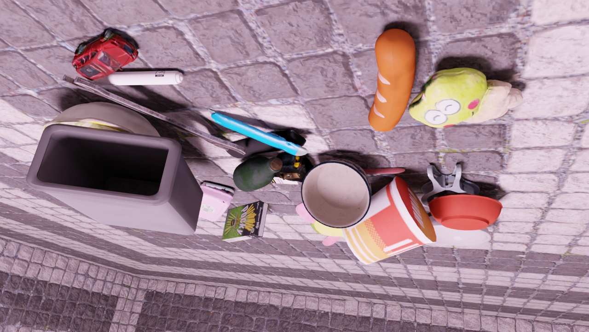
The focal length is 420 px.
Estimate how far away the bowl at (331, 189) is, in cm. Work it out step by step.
Edge pixels: (300, 193), (371, 193)
Real size ~ 11.8 cm
Size in the image = 371 - 300 = 71 px
Distance from the camera = focal length * real size / size in the image = 420 * 11.8 / 71 = 69.8 cm
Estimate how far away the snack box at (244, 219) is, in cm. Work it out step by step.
Edge pixels: (225, 221), (265, 221)
Real size ~ 9.7 cm
Size in the image = 265 - 225 = 40 px
Distance from the camera = focal length * real size / size in the image = 420 * 9.7 / 40 = 101.8 cm
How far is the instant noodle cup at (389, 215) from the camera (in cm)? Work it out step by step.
Edge pixels: (349, 248), (423, 205)
Real size ~ 14.7 cm
Size in the image = sqrt((423 - 349)**2 + (248 - 205)**2) = 86 px
Distance from the camera = focal length * real size / size in the image = 420 * 14.7 / 86 = 71.8 cm
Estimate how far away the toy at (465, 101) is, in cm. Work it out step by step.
Edge pixels: (408, 108), (521, 92)
Real size ~ 12.7 cm
Size in the image = sqrt((521 - 408)**2 + (108 - 92)**2) = 114 px
Distance from the camera = focal length * real size / size in the image = 420 * 12.7 / 114 = 46.8 cm
